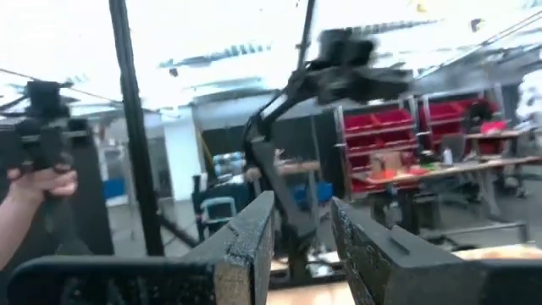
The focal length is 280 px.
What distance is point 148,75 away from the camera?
13.582 ft

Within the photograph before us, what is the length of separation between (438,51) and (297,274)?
493.8 centimetres

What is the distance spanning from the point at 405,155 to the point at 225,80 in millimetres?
2855

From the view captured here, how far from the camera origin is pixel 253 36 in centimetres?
363.4

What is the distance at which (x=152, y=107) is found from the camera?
169.42 inches

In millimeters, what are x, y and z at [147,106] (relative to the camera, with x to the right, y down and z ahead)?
(-1949, -746, 4289)

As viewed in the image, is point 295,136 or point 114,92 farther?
point 295,136

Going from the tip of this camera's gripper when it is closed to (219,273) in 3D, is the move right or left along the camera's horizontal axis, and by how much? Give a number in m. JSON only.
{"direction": "left", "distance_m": 0.018}

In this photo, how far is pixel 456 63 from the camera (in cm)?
441.9

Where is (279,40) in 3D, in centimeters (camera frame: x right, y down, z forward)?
(9.4, -156.5, 377.6)

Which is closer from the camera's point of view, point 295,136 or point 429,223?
point 429,223

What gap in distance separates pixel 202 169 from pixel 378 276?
14.404 ft

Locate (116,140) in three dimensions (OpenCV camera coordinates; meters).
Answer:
(-2.336, -0.206, 4.099)

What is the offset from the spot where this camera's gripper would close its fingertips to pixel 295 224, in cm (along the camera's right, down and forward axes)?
(4.8, 15.5, 57.3)

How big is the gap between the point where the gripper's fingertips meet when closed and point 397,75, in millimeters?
442

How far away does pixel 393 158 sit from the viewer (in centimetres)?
315.1

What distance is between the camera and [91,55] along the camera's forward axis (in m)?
3.446

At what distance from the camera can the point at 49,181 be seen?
40.5cm

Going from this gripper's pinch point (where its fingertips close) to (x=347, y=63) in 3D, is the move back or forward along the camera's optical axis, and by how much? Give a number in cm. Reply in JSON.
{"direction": "forward", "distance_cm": 41.0}

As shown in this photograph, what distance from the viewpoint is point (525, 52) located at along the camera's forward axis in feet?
13.856

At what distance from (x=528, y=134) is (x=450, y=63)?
2164 mm

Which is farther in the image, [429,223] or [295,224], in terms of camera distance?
[429,223]

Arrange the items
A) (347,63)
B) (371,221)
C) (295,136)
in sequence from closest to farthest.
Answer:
1. (371,221)
2. (347,63)
3. (295,136)

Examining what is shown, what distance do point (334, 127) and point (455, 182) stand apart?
1.914 meters

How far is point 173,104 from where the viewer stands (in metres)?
4.334

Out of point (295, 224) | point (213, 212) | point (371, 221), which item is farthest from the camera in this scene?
point (213, 212)

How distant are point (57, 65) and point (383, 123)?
458.8 cm
